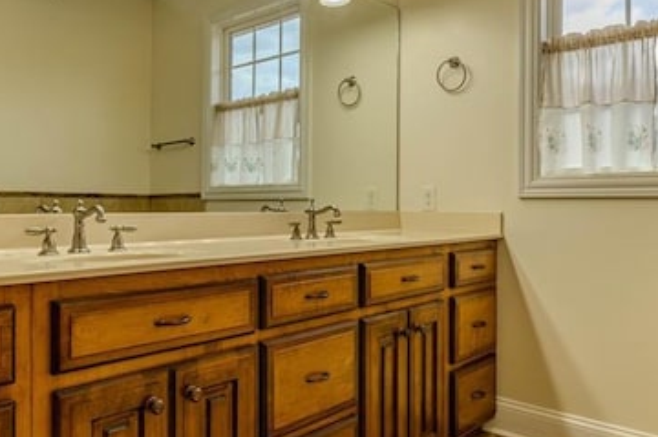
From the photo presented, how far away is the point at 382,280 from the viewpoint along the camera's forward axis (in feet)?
6.39

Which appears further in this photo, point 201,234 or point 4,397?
point 201,234

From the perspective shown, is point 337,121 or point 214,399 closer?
point 214,399

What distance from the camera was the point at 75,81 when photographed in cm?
175

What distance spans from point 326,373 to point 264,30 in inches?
55.5

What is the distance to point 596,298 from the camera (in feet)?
7.94

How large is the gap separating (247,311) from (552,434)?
5.47 feet

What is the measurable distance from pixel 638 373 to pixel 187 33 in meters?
2.13

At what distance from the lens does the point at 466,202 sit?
8.97 ft

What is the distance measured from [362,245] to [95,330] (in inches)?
36.7

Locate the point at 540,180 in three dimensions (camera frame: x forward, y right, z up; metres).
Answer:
(2.52, 0.88, 0.16)

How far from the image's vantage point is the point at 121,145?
186 centimetres

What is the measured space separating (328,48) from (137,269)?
173cm

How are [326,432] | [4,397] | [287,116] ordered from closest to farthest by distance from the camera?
[4,397] → [326,432] → [287,116]

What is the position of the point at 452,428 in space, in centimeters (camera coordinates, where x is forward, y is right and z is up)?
(233, 47, -82)

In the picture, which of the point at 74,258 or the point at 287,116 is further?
the point at 287,116

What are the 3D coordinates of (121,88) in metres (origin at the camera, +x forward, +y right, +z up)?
(1.86, -0.69, 0.43)

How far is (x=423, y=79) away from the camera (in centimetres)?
287

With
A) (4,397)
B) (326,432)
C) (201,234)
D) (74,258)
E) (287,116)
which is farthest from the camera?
(287,116)

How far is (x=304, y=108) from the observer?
2558mm

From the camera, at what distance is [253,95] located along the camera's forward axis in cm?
235

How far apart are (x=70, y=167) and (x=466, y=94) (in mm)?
1794

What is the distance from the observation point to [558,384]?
8.26 ft
